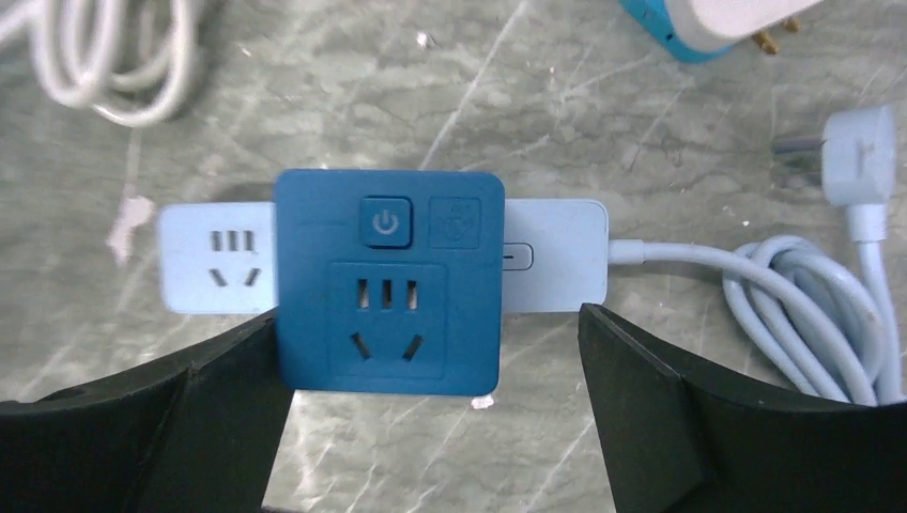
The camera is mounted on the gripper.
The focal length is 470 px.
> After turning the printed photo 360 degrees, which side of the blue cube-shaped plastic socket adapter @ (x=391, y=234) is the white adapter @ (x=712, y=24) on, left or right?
Right.
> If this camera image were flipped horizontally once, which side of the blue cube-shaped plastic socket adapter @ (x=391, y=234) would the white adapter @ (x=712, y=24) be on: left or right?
Left.
